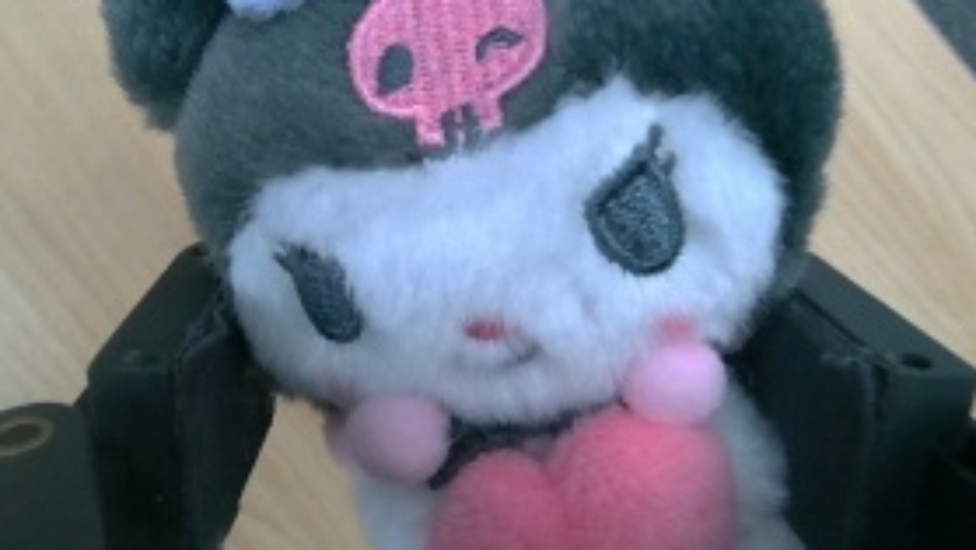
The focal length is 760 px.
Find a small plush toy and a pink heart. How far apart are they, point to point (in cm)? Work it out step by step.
Small plush toy: pixel (470, 43), depth ≈ 6.7 cm
Pink heart: pixel (578, 537), depth ≈ 7.0 cm
Difference in the image plane ≈ 4.6 cm
Depth difference = 7.0 − 6.7 = 0.3 cm
Total distance = √(difference in the image plane² + depth difference²) = √(4.6² + 0.3²) = 4.6 cm
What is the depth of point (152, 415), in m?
0.071
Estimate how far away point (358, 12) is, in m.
0.068
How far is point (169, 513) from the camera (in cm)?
7.3
